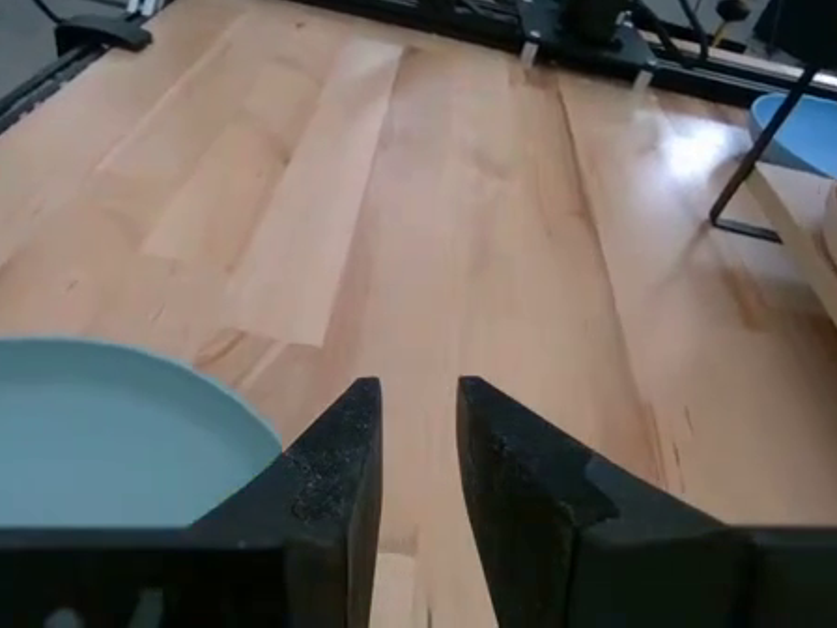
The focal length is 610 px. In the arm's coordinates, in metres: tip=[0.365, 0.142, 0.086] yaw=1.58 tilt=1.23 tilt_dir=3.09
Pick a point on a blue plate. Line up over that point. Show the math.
Blue plate: at (49, 432)
Going straight down, the gripper lands at: (343, 624)
Error right in the image ~ -0.100 m
Error up in the image ~ 0.052 m
Image right, in the arm's axes = (cos(yaw), sin(yaw)) = (cos(1.58), sin(1.58)) = (-0.009, 1.000)
Image up, in the arm's axes = (-sin(yaw), cos(yaw)) = (-1.000, -0.009)
Move = error right * image right + error up * image up = -0.100 * (-0.009, 1.000) + 0.052 * (-1.000, -0.009) = (-0.051, -0.100) m
Goal = tip + move = (0.365, 0.142) + (-0.051, -0.100) = (0.314, 0.042) m
Distance to move = sqrt((-0.051)**2 + (-0.100)**2) = 0.112 m
Lined up to begin with (within 0.02 m)? 0.112 >= 0.02, so no
